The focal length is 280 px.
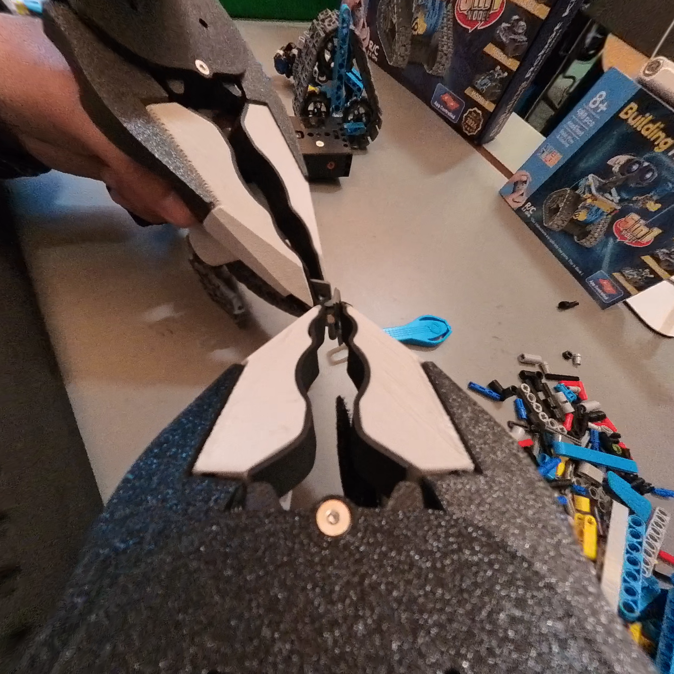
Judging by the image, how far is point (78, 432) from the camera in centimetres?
14.9

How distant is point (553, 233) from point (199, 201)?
36.7 cm

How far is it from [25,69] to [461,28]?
44.6 cm

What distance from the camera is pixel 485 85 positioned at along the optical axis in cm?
35.7

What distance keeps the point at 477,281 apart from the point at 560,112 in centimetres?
182.3

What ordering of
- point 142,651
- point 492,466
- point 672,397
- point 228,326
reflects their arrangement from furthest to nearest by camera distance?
point 672,397
point 228,326
point 492,466
point 142,651

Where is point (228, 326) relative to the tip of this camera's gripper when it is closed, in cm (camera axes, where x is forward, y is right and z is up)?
(4.6, -7.5, -0.8)

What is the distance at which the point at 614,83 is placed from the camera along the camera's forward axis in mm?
255

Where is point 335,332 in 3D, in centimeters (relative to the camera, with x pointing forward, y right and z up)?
(15.2, -0.1, 0.2)

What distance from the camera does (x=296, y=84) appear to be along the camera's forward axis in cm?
28.5

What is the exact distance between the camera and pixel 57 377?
6.20 inches

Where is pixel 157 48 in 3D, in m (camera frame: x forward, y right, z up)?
(0.107, -0.068, 0.110)

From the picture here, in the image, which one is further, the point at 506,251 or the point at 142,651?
the point at 506,251

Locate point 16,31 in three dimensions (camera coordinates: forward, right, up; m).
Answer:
(0.119, -0.135, 0.128)

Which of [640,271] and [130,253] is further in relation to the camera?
[640,271]

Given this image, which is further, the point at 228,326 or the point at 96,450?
the point at 228,326

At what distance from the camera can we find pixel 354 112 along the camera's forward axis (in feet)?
1.023

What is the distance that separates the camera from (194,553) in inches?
1.85

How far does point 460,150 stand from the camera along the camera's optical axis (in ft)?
1.268

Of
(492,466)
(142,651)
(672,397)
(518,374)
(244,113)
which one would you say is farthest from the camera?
(672,397)

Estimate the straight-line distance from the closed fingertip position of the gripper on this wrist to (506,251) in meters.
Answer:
0.254

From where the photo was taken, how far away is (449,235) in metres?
0.298

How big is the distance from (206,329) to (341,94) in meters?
0.260

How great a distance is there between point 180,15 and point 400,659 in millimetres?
207

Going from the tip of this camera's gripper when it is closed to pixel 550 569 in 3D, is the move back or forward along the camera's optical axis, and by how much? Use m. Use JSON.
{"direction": "back", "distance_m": 0.104}

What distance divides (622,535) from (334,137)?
1.211 ft

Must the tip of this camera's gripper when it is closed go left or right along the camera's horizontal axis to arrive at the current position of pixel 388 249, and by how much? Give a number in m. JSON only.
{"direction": "right", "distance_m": 0.050}
